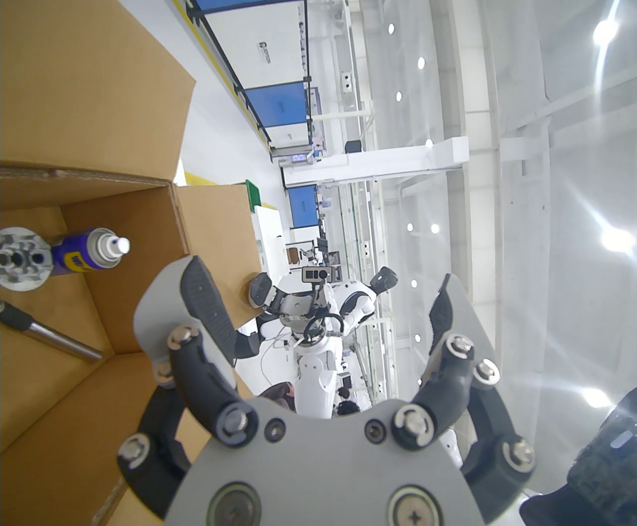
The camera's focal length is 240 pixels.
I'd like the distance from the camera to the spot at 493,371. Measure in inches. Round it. 3 inches
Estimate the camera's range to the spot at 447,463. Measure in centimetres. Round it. 5 centimetres
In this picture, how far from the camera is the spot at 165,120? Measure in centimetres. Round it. 23 centimetres
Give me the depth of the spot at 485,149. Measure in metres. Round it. 4.03 metres
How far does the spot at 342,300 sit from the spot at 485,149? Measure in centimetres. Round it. 407 centimetres
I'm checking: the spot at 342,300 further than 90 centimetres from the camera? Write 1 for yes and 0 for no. 1
